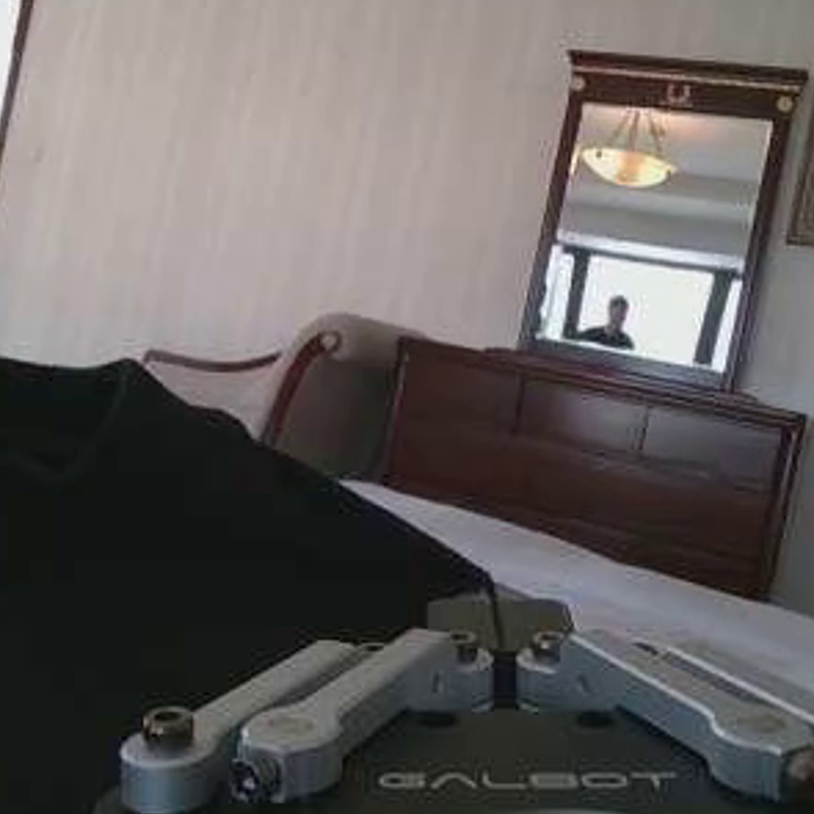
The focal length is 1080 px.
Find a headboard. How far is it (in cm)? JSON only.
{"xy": [655, 473], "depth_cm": 289.3}
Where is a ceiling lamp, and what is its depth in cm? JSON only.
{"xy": [619, 161], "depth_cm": 342.3}
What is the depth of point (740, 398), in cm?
294.0
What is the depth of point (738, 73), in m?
3.267
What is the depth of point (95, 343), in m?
4.159
